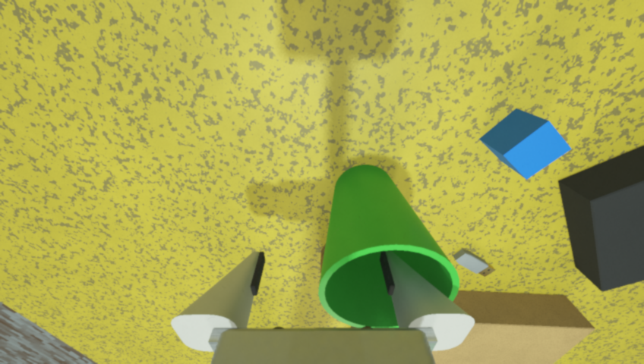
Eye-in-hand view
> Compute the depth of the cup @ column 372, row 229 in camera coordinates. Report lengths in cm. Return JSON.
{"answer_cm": 10.7}
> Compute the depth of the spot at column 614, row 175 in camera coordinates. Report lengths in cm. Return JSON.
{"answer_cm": 16.0}
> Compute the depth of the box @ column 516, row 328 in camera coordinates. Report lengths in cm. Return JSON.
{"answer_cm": 22.5}
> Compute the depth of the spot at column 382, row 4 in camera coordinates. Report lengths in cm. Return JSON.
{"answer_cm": 12.7}
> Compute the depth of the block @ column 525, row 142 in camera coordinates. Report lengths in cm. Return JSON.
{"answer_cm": 13.8}
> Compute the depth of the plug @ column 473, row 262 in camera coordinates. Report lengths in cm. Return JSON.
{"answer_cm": 21.9}
